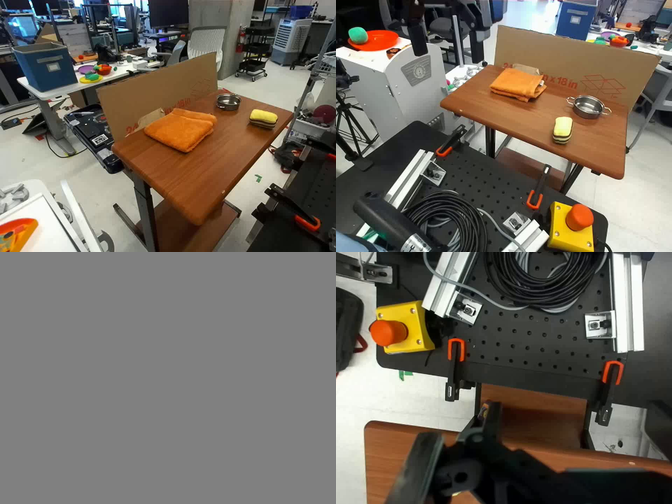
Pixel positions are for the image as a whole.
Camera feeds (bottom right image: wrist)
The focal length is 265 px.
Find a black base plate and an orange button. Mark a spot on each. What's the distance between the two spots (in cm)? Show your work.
Black base plate: at (528, 334), depth ≈ 44.1 cm
Orange button: at (403, 329), depth ≈ 42.2 cm
Gap across the image ≈ 19.9 cm
Depth gap = 44.1 - 42.2 = 1.9 cm
Straight-line distance = √(gap across the image² + depth gap²) = √(19.9² + 1.9²) = 20.0 cm
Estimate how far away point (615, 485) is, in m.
0.09
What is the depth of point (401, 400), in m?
1.29
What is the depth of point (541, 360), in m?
0.45
